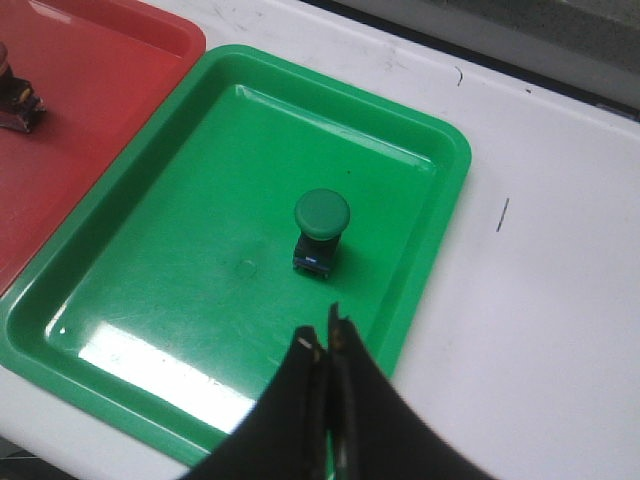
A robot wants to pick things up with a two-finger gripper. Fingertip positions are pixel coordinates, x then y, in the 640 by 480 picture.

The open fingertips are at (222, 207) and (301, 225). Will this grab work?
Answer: No

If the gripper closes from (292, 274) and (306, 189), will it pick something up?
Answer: Yes

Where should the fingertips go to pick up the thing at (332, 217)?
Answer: [[277, 224], [358, 240]]

